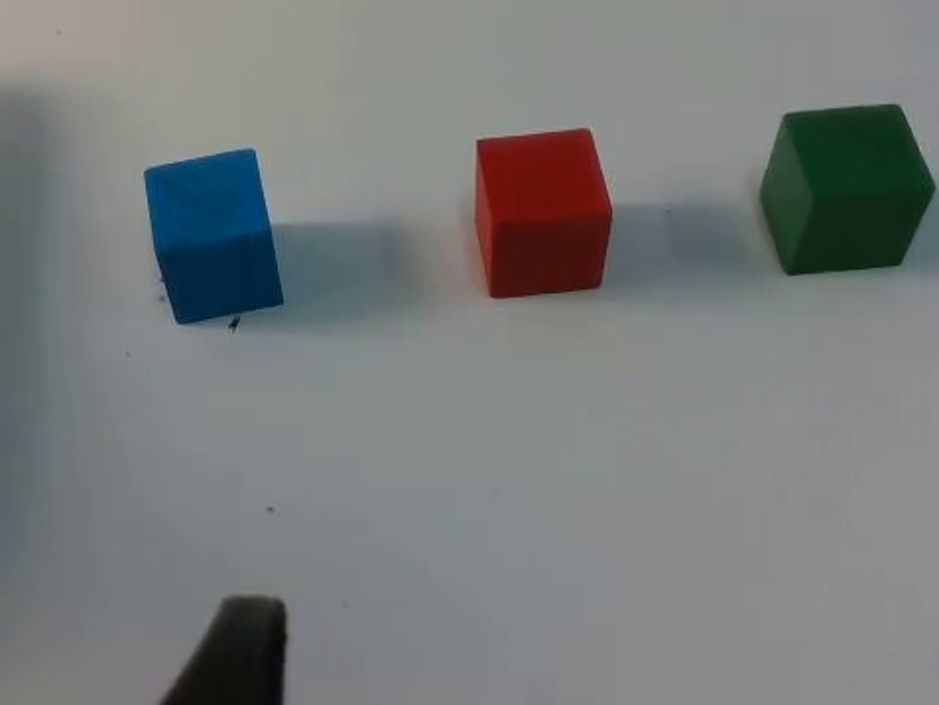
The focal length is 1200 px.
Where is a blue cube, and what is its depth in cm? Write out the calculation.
Position in the image: (213, 237)
Opposite edges: (197, 157), (227, 316)
Span in pixels = sqrt((227 - 197)^2 + (316 - 157)^2) = 162 px
Real span: about 6.9 cm
Depth = focal length * real span / span in pixels = 1200 * 6.9 / 162 = 51.1 cm
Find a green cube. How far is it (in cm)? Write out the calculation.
Position in the image: (845, 188)
Opposite edges: (758, 197), (933, 181)
Span in pixels = sqrt((933 - 758)^2 + (197 - 181)^2) = 176 px
Real span: about 7.4 cm
Depth = focal length * real span / span in pixels = 1200 * 7.4 / 176 = 50.5 cm
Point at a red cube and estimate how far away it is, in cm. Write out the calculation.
Position in the image: (546, 211)
Opposite edges: (534, 135), (552, 291)
Span in pixels = sqrt((552 - 534)^2 + (291 - 135)^2) = 157 px
Real span: about 6.6 cm
Depth = focal length * real span / span in pixels = 1200 * 6.6 / 157 = 50.4 cm
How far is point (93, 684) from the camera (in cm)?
43.1
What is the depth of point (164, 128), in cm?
59.1
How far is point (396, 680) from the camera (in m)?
0.423
